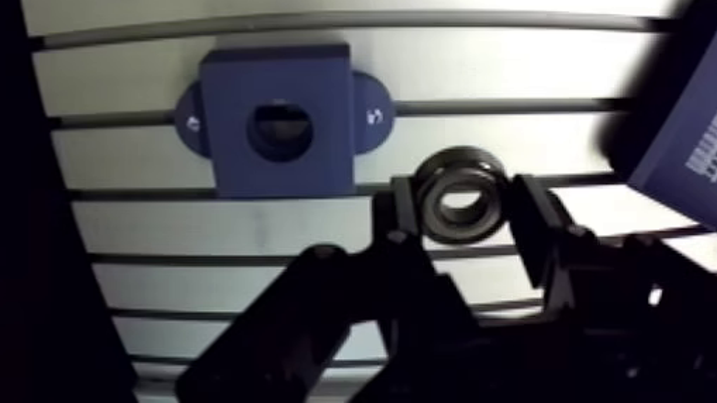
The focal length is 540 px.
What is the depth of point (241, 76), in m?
0.26
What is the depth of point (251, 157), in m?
0.28
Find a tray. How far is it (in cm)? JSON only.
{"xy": [705, 71], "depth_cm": 25.7}
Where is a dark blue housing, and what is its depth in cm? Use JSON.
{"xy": [316, 85], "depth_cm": 26.2}
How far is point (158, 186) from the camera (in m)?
0.31
